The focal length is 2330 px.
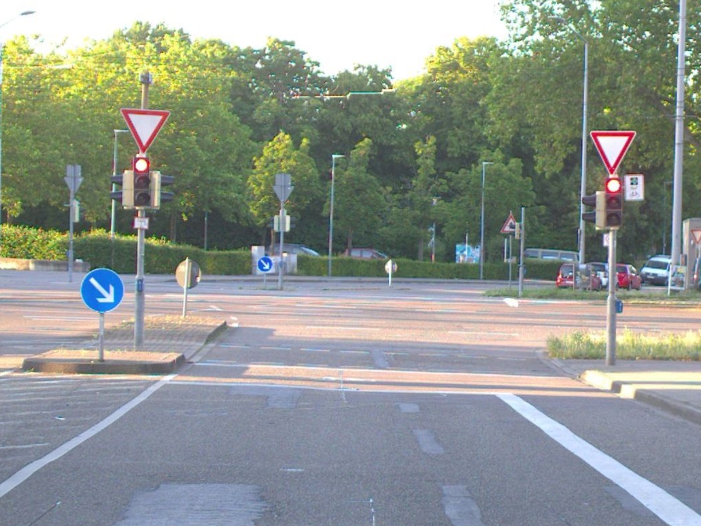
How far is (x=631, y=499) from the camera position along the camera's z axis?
15.3m

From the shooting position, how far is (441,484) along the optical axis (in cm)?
1635

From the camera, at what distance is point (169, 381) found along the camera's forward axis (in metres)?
29.0

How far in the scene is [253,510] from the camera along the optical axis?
14580 mm

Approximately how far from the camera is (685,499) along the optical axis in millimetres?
15261

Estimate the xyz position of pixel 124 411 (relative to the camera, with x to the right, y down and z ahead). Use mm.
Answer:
(-2286, 1494, 23665)

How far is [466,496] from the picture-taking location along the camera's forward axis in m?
15.5

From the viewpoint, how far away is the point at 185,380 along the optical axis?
29022 mm

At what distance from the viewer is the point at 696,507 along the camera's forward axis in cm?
1480

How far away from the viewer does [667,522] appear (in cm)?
1394
